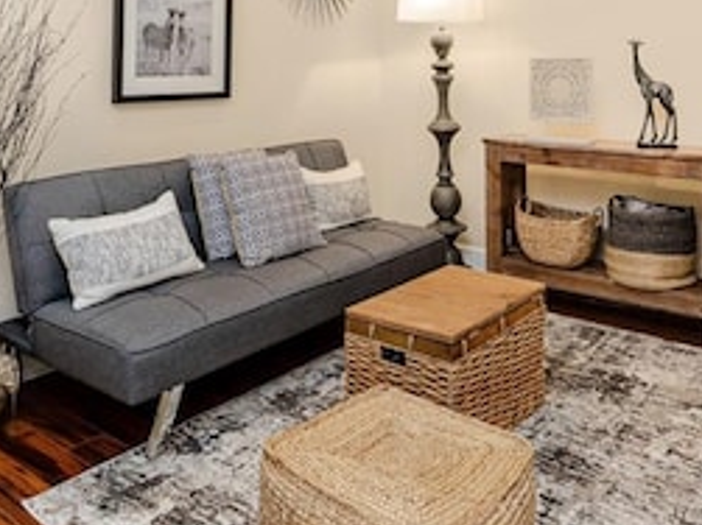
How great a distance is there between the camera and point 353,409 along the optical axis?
70.8 inches

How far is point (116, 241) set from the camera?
2559 mm

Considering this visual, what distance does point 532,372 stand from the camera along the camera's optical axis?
105 inches

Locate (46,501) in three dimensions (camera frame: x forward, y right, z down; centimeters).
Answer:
(213, -80, 60)

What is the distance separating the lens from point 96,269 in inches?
98.5

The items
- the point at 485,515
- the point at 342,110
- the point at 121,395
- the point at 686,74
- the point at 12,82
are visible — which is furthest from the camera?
the point at 342,110

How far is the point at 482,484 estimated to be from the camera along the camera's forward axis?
1.53m

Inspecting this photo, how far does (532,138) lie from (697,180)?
736 mm

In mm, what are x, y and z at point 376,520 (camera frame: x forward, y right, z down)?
(1425, 37, 424)

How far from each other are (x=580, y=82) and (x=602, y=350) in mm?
1311

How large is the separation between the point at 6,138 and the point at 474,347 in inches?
67.2

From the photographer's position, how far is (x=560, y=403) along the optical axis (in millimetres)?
2759

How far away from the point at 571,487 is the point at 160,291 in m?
1.34

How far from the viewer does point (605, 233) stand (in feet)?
12.1

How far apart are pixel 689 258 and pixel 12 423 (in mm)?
2693

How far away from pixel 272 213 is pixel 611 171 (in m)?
1.51

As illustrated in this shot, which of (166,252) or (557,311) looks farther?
(557,311)

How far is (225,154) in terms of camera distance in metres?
3.20

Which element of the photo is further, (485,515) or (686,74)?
(686,74)

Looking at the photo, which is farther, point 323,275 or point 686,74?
point 686,74

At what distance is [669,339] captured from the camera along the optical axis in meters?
3.40

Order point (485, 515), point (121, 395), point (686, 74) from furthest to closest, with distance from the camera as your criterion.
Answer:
point (686, 74) > point (121, 395) > point (485, 515)

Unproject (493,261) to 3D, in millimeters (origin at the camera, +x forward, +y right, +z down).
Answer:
(3805, 660, -30)
